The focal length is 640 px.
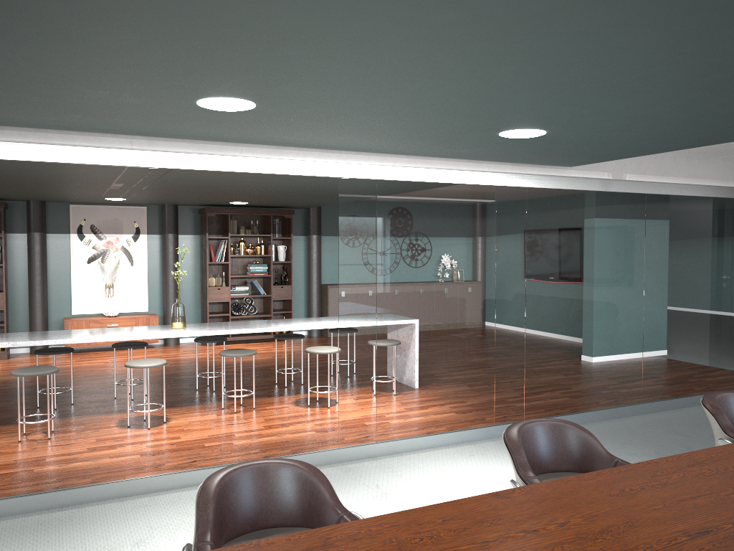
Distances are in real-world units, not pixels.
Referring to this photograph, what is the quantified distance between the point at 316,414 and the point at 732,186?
166 inches

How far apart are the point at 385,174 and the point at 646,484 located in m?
2.77

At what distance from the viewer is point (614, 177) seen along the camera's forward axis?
5.07 meters

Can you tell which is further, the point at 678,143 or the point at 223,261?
the point at 223,261

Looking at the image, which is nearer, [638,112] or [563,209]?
[638,112]

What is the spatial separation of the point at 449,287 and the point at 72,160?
100 inches

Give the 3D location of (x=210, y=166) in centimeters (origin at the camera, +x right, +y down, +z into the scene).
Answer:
(-93, -65, 376)

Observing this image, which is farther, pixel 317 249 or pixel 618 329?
pixel 317 249

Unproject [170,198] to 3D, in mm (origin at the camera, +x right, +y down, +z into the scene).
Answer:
(-2456, -966, 7965)

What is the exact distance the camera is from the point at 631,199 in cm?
529

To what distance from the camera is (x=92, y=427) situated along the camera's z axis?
5015mm

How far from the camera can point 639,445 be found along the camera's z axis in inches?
181

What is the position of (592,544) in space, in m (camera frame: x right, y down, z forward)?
(0.55, 0.65, 1.54)

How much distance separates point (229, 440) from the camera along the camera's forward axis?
15.4ft

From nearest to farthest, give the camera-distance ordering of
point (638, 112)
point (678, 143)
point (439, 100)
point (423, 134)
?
point (439, 100) → point (638, 112) → point (423, 134) → point (678, 143)

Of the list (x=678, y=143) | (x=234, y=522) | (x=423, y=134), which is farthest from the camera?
(x=678, y=143)

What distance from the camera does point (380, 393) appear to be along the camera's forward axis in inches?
171

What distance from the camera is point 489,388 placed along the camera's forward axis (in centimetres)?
473

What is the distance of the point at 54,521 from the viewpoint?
3301mm

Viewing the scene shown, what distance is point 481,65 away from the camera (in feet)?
6.99

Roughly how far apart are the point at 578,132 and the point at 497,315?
5.70 ft

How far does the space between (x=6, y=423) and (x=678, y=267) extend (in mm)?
5799

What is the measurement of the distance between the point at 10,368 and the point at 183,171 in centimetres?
408
